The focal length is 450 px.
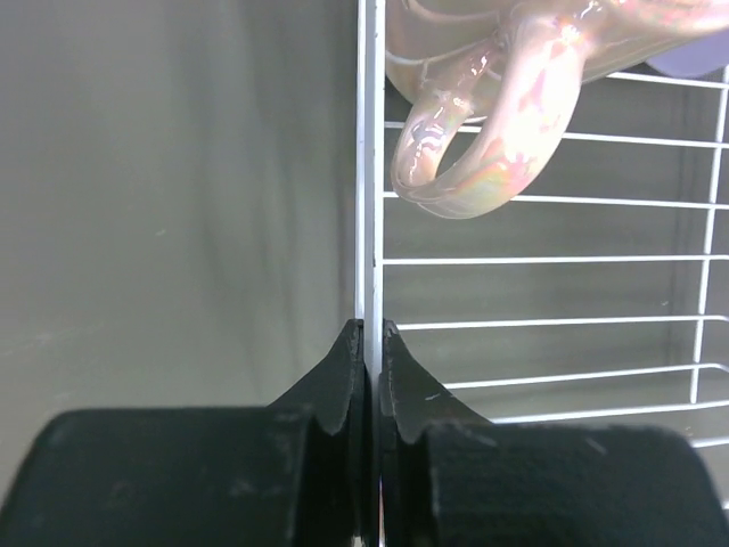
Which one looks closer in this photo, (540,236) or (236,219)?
(236,219)

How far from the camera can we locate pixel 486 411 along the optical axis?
235 mm

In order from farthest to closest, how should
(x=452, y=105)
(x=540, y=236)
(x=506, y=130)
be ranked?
(x=540, y=236) > (x=452, y=105) > (x=506, y=130)

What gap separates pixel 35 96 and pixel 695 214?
330 mm

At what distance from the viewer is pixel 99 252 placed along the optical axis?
0.183 meters

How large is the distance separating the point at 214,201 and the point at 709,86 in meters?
0.269

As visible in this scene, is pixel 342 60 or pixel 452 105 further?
pixel 342 60

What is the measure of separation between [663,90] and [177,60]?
0.245 metres

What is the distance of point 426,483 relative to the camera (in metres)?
0.032

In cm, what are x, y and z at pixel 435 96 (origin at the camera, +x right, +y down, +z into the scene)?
(2.2, -5.9, 14.7)

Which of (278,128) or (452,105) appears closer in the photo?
(452,105)

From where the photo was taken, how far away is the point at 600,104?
0.230 metres

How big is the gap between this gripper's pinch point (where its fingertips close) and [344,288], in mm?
63

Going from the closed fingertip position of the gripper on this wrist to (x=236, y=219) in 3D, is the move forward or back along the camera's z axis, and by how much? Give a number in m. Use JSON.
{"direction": "forward", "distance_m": 0.045}

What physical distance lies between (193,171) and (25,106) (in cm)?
6.5

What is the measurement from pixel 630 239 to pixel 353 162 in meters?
0.160

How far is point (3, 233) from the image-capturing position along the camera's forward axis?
17.4 centimetres

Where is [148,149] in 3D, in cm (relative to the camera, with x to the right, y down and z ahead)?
(-9.2, -5.2, 18.3)

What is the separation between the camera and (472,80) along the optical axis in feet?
0.449

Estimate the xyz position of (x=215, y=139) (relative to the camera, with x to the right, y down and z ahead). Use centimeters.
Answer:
(-6.6, -5.7, 18.9)

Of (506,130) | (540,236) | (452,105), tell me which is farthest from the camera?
(540,236)

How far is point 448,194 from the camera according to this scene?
0.113 meters

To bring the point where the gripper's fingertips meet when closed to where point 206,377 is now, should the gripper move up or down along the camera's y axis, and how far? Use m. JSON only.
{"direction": "down", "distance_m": 0.027}

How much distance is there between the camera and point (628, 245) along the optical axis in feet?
0.800

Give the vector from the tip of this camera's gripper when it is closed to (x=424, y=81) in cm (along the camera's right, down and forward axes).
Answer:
(1.7, -8.5, 0.2)

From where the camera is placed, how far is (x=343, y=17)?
19.5cm
